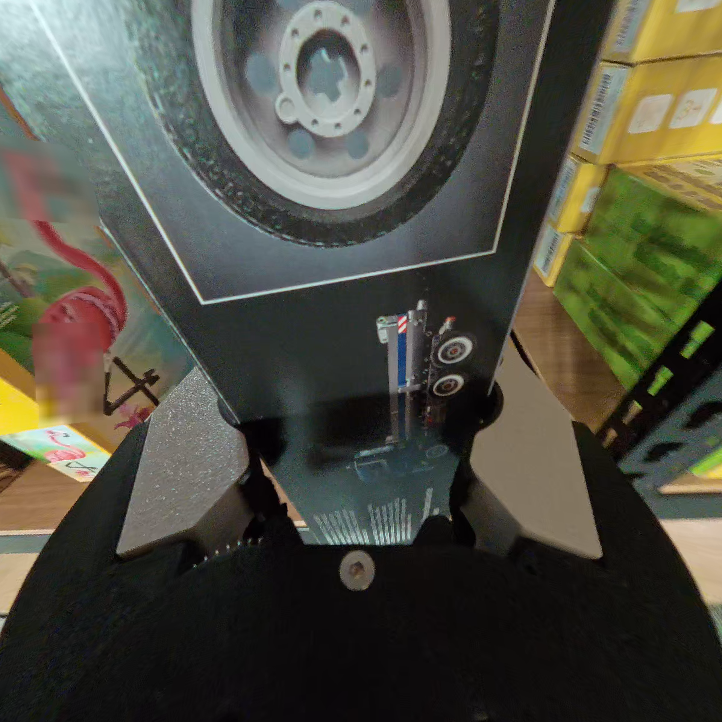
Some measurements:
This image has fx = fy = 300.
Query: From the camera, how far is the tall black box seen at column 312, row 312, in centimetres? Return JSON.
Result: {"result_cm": 6.3}
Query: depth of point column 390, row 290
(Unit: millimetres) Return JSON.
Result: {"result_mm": 62}
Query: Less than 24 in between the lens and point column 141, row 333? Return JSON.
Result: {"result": true}
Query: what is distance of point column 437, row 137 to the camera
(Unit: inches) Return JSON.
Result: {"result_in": 1.8}
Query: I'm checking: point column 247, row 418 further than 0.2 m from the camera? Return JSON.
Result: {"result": false}
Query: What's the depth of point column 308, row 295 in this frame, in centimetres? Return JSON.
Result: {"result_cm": 6.0}
